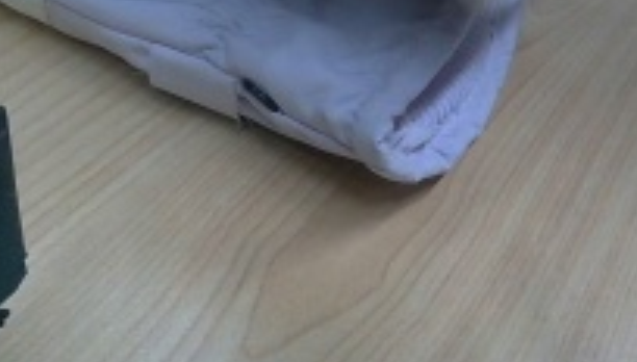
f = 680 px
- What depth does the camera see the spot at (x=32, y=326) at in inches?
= 5.4
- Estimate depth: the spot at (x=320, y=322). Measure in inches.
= 5.7
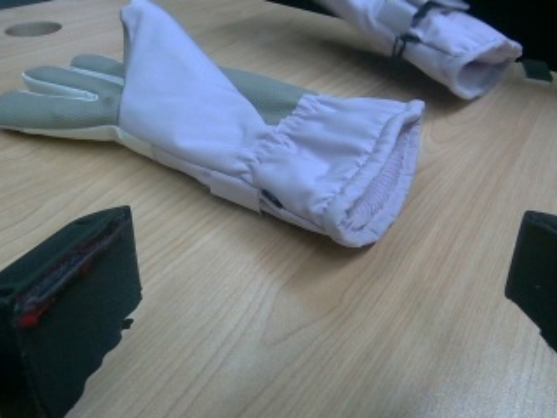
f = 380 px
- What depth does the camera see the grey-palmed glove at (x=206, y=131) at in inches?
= 7.0
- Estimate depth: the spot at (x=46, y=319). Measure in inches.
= 2.4
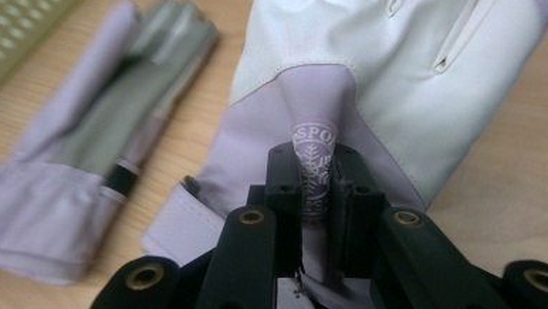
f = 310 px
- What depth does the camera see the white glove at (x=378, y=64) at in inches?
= 4.1
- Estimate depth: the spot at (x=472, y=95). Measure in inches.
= 4.2
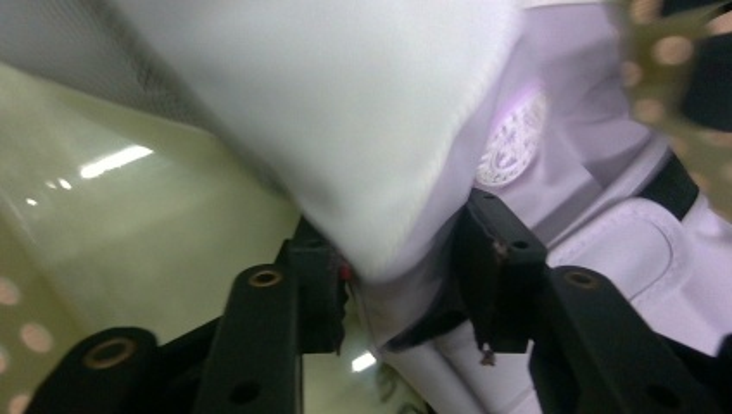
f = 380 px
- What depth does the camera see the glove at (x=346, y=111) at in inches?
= 3.4
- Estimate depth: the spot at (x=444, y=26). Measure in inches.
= 3.5
